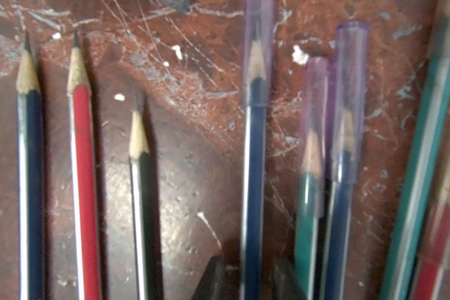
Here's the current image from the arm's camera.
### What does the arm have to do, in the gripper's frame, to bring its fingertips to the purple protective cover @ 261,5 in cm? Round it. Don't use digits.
Right by zero centimetres; up by eight centimetres; forward by three centimetres.

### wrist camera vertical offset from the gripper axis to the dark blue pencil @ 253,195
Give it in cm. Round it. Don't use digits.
Up by two centimetres.

